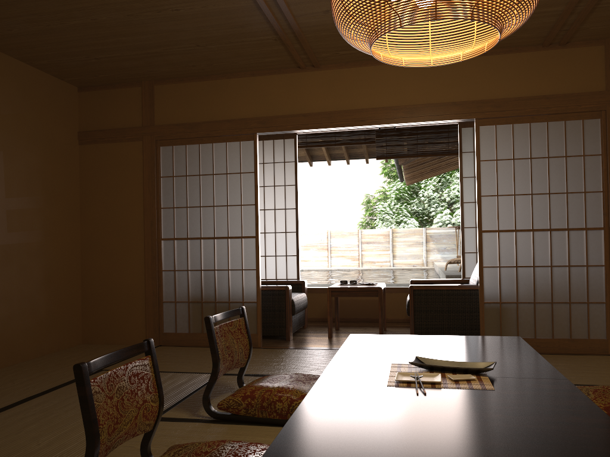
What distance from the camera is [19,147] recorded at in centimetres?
437

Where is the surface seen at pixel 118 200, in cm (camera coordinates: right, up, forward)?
(-178, 37, 505)

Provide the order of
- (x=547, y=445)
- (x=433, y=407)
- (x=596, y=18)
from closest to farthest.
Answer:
(x=547, y=445)
(x=433, y=407)
(x=596, y=18)

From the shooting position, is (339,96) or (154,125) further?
(154,125)

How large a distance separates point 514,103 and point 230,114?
96.3 inches

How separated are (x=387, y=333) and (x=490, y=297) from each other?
7.60 ft

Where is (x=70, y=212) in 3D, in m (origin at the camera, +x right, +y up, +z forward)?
(-2.22, 0.26, 5.00)

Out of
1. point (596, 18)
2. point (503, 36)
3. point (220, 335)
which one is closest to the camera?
point (503, 36)

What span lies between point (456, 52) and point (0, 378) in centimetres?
369

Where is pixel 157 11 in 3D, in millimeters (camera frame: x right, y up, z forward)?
(-987, 1524, 3536)

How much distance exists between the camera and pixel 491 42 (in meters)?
2.11

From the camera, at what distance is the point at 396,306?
6.16 metres

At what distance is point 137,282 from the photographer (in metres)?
5.01

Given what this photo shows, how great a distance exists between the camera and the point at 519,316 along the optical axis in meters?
7.42

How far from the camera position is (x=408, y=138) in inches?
244

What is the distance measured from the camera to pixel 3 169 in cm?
419

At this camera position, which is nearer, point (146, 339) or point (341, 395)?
point (341, 395)

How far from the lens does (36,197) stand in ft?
14.9

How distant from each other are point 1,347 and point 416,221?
13104 mm

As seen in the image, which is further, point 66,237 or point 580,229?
point 66,237

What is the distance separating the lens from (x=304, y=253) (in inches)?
497

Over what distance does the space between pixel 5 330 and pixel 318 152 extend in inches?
195

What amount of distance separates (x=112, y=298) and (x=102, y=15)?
2.60 metres
